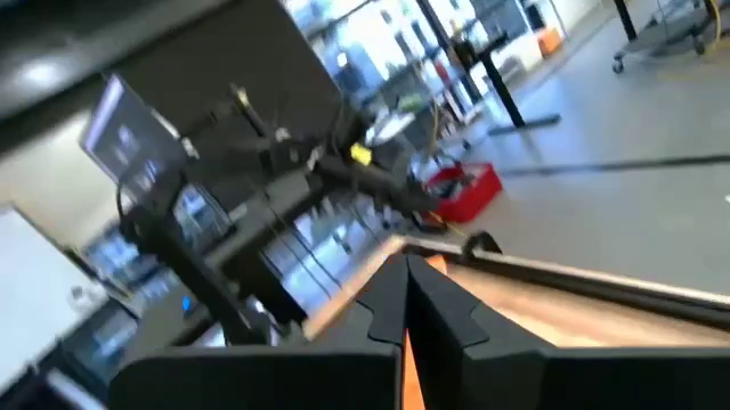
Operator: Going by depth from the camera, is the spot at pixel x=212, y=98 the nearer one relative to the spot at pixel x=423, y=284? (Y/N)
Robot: N
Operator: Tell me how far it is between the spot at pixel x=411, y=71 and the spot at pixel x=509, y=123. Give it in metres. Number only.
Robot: 1.19
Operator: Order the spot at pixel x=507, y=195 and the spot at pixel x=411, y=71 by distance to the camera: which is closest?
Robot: spot at pixel x=507, y=195
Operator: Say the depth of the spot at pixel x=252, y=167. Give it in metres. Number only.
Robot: 0.56
